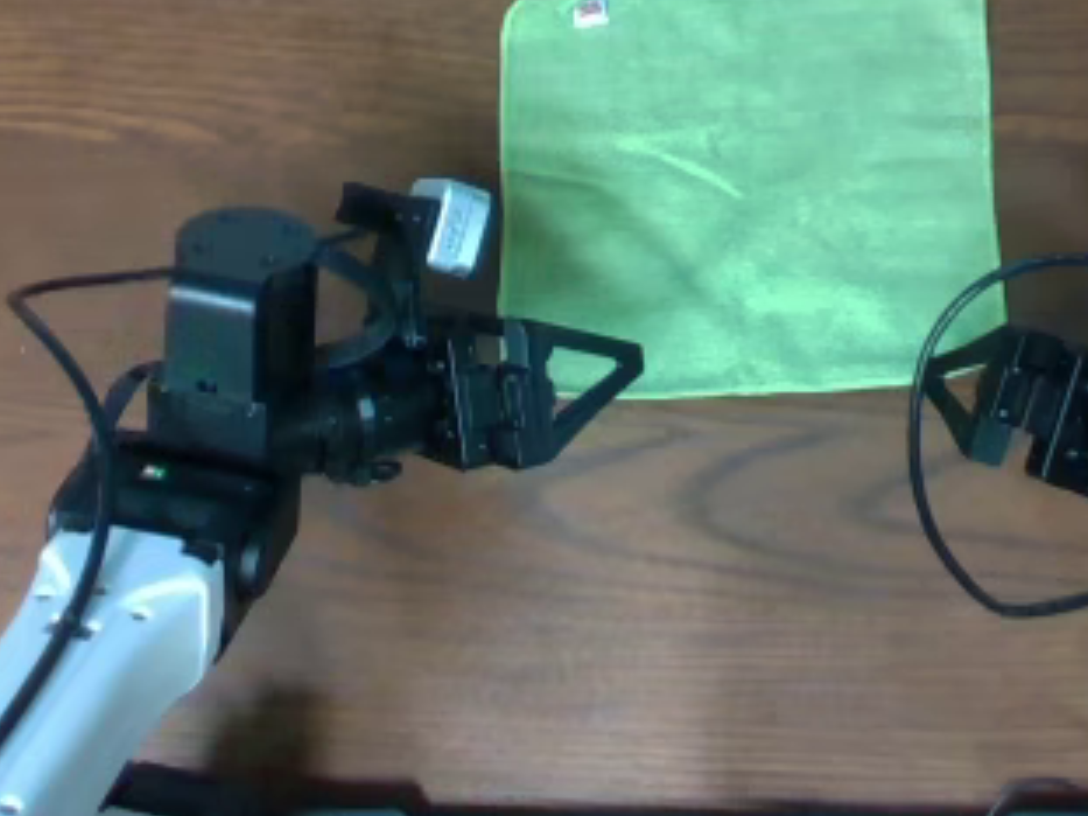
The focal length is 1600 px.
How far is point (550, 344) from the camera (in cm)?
71.4
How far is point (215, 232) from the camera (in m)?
0.66
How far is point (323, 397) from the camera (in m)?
0.70
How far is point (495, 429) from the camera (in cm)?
72.1
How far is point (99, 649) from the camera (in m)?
0.54
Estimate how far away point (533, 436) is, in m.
0.71
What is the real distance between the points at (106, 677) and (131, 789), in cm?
18.8
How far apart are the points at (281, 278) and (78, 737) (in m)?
0.20
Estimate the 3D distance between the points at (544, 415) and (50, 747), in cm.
27.3
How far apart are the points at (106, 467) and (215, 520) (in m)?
0.06
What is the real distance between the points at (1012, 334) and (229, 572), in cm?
36.3
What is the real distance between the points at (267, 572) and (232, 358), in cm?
8.7
